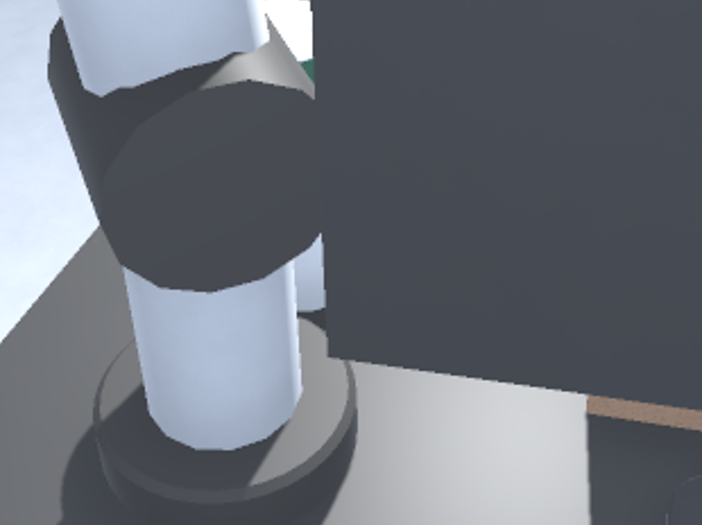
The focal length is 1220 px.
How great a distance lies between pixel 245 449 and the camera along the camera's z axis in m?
0.585

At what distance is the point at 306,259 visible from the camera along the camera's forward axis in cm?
66.9

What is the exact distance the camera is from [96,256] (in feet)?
2.435

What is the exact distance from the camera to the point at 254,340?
545mm

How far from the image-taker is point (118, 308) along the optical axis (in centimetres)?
70.8

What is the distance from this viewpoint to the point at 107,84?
0.454 meters

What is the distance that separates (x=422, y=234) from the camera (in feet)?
1.381

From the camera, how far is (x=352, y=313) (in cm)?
45.4

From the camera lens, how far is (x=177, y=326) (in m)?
0.532
